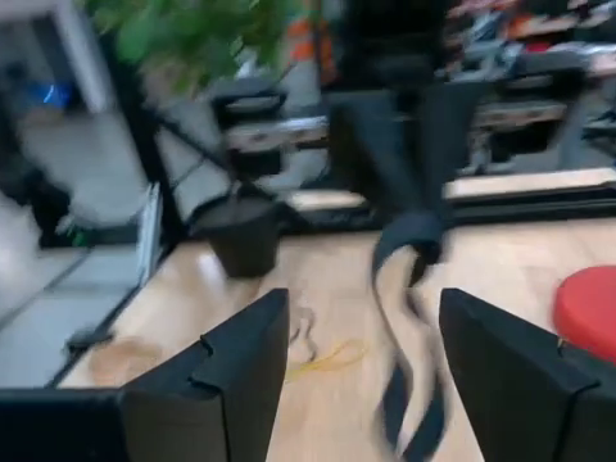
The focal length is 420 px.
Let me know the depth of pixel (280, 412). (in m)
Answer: 0.372
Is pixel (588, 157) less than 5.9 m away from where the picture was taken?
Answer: Yes
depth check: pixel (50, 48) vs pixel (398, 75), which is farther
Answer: pixel (50, 48)
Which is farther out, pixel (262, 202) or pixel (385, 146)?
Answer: pixel (262, 202)
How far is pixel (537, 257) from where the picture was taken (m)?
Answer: 0.512
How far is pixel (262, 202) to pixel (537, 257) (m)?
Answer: 0.368
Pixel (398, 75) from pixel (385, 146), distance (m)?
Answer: 0.044
